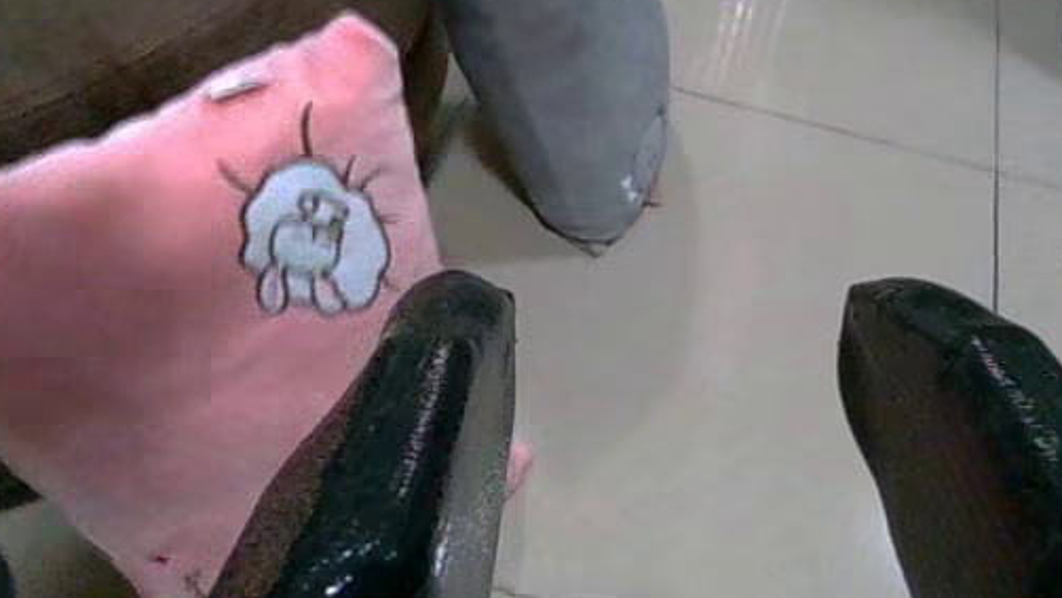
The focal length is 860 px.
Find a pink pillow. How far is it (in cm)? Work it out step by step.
Pixel: (167, 288)
Edges: (23, 474), (330, 23)
Apparent size = sqrt((330 - 23)^2 + (474 - 23)^2) = 546 px
Actual size: about 24.0 cm
Distance from the camera = focal length * actual size / apparent size = 860 * 24.0 / 546 = 37.8 cm
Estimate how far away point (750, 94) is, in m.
0.910
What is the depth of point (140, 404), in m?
0.375
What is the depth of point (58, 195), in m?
0.338
